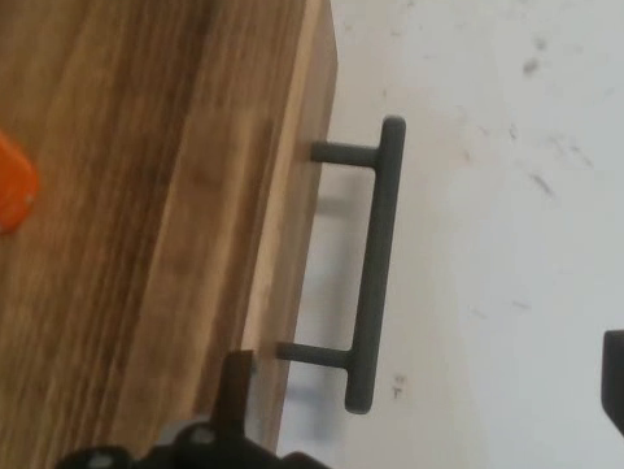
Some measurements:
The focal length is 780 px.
[INFO] nearer item, the point at (393, 159) vs the point at (145, 229): the point at (145, 229)
[INFO] closer to camera (the point at (459, 14) vs the handle at (372, 264)): the handle at (372, 264)
[INFO] the point at (522, 389) depth (from camera): 483mm
[INFO] the point at (35, 33) depth value: 451mm
[INFO] sensor-to-point at (42, 315) distance: 386mm
